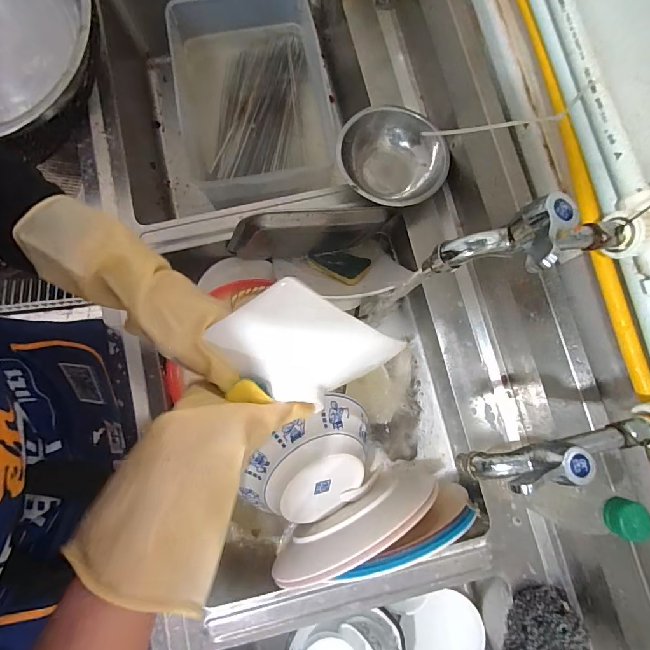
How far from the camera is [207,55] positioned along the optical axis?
796 millimetres

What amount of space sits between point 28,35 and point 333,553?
88.9 centimetres

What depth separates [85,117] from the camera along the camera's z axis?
610 millimetres

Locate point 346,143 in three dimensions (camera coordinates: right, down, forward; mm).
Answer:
(32, -275, 571)

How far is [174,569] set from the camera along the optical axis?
258mm

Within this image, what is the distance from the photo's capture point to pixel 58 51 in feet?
1.972

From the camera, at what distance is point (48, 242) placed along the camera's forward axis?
0.322 metres

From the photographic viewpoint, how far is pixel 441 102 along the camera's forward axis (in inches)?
23.63

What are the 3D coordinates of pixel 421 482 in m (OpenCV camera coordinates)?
(0.142, 0.232, 0.556)

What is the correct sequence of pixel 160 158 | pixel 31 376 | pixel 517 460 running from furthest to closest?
pixel 160 158 → pixel 31 376 → pixel 517 460

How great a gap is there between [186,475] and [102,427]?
18.4 centimetres

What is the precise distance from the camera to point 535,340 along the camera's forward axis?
473mm

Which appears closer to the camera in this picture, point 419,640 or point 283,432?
point 283,432

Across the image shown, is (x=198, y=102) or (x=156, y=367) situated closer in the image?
(x=156, y=367)

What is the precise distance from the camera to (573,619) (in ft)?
1.536

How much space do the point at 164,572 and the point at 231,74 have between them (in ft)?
3.004

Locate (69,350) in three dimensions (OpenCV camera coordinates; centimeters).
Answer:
(-28.9, 2.9, 42.6)

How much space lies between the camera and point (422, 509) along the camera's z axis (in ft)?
1.619

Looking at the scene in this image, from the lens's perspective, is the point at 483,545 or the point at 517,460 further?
the point at 483,545

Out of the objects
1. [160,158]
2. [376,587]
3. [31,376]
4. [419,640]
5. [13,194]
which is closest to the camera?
[13,194]

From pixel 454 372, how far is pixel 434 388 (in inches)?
3.36

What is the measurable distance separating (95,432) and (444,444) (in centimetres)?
50.1

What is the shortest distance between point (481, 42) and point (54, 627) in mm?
723
